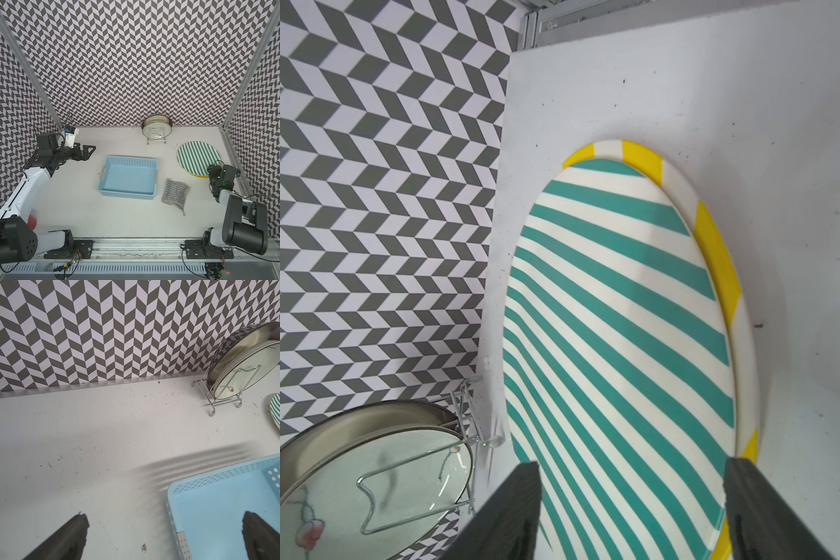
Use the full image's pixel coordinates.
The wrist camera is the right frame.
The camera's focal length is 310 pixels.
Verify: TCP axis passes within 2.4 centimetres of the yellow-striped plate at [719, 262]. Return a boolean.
false
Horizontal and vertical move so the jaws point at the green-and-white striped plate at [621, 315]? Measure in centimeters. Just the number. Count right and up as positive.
(0.6, 0.1)
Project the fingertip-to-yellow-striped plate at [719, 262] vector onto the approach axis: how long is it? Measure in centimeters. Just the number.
5.2
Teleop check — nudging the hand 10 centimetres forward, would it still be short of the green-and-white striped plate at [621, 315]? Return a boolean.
false
